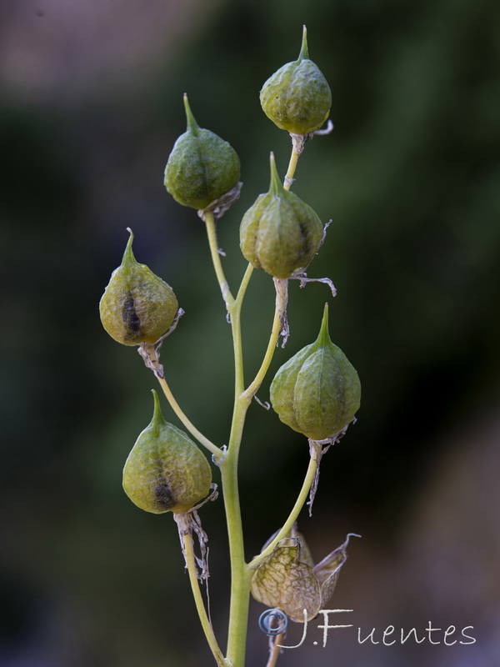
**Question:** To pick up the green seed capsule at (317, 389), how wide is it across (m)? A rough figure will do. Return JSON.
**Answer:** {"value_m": 0.01}

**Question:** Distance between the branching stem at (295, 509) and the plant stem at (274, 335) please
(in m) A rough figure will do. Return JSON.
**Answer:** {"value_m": 0.02}

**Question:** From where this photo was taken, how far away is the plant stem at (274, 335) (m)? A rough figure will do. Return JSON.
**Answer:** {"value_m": 0.11}

